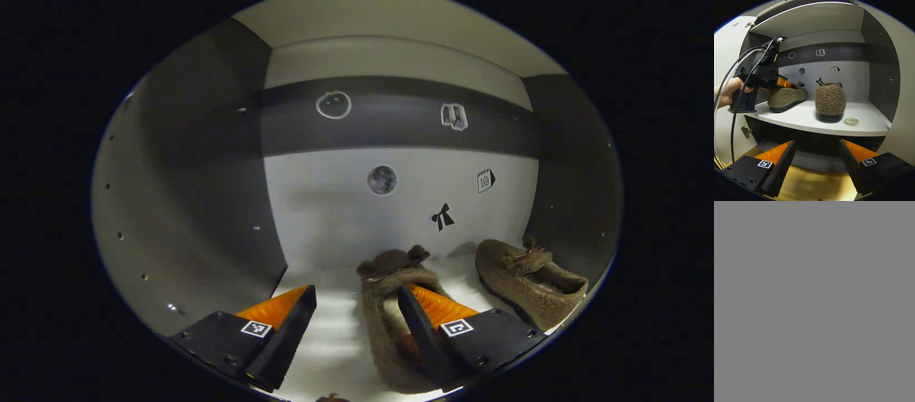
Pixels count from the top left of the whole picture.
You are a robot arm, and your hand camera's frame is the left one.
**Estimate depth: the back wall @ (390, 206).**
9.2 inches.

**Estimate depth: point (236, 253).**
5.8 inches.

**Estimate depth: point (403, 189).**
8.9 inches.

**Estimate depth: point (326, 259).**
10.4 inches.

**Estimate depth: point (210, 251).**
4.3 inches.

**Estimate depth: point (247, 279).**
6.0 inches.

